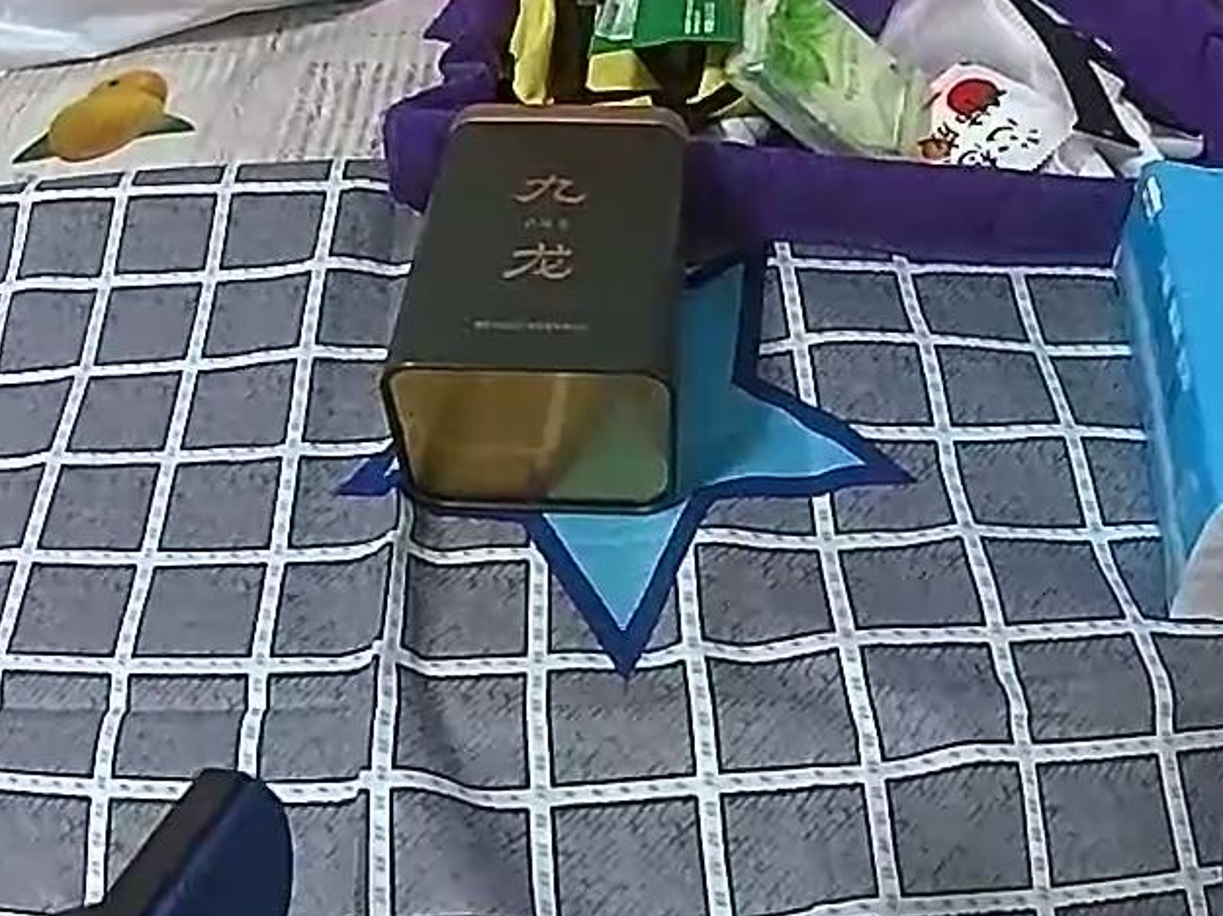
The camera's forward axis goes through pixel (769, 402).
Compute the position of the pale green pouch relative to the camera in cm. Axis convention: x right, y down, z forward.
(2.7, -14.7, 43.3)
